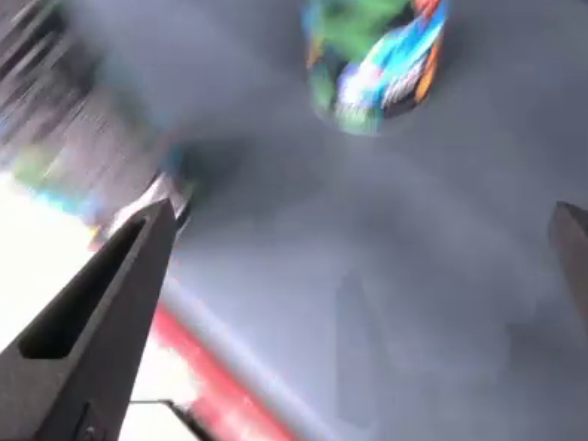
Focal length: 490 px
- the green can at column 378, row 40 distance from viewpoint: 20 centimetres.
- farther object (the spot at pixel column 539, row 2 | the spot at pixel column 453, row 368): The spot at pixel column 539, row 2.
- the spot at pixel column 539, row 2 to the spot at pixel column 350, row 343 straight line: 23 centimetres.
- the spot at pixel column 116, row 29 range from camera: 31 centimetres.
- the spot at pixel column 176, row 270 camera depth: 24 centimetres.
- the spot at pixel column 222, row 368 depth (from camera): 22 centimetres.
